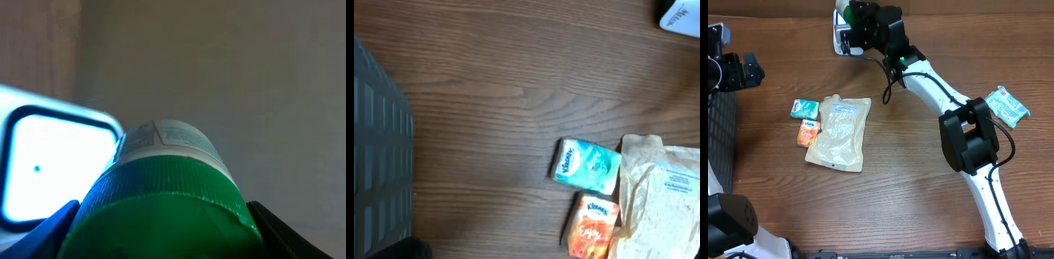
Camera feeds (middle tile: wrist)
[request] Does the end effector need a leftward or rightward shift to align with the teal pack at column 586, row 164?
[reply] right
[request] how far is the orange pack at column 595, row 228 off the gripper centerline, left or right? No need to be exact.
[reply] right: 4 cm
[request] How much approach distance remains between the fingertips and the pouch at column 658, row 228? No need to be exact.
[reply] 19 cm
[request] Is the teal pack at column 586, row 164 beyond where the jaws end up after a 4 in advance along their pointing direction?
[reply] yep
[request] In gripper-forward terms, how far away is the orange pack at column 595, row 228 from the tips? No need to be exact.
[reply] 19 cm
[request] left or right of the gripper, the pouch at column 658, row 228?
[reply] right
